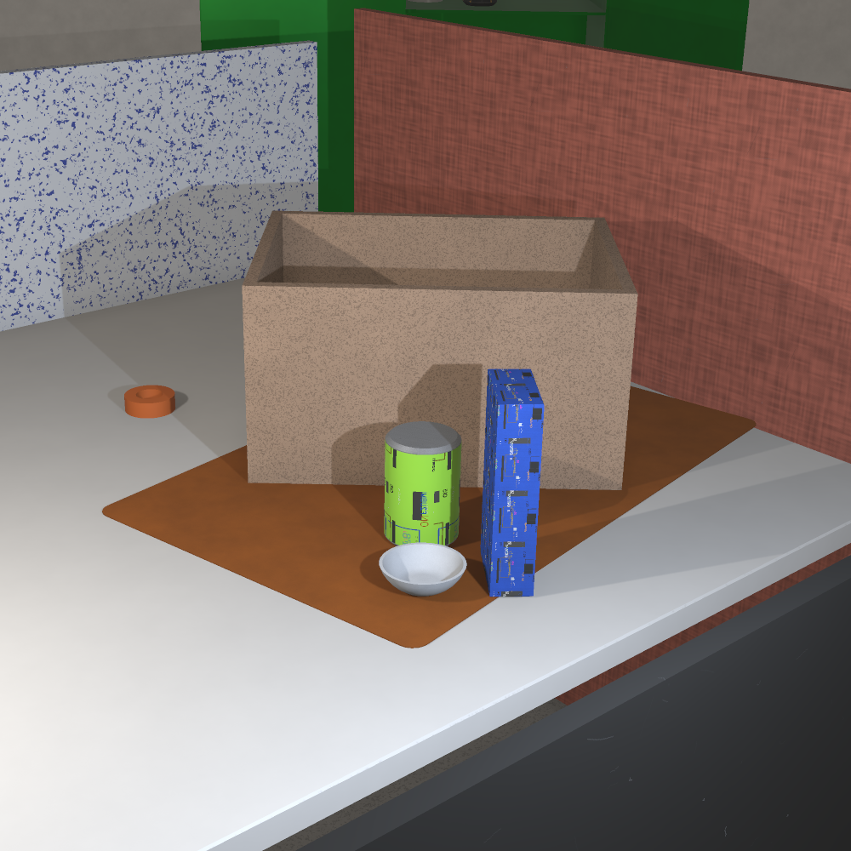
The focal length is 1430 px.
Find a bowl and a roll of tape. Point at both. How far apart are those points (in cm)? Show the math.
Bowl: pixel (422, 568), depth ≈ 134.9 cm
Roll of tape: pixel (150, 402), depth ≈ 168.4 cm
Gap in the image plane ≈ 36.0 cm
Depth gap = 168.4 - 134.9 = 33.5 cm
Straight-line distance = sqrt(gap in the image plane^2 + depth gap^2) = sqrt(36.0^2 + 33.5^2) = 49.2 cm
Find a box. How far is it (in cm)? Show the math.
Pixel: (511, 482)
Opposite edges: (507, 595), (516, 368)
Size in pixels = sqrt((516 - 507)^2 + (595 - 368)^2) = 227 px
Actual size ≈ 20.9 cm
Depth = focal length * actual size / size in pixels = 1430 * 20.9 / 227 = 131.7 cm
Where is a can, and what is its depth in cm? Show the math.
Pixel: (422, 483)
Opposite edges: (422, 542), (423, 421)
Size in pixels = sqrt((423 - 422)^2 + (542 - 421)^2) = 121 px
Actual size ≈ 11.8 cm
Depth = focal length * actual size / size in pixels = 1430 * 11.8 / 121 = 139.5 cm
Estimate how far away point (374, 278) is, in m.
1.737
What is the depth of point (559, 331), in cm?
145.9
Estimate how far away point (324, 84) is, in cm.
251.4
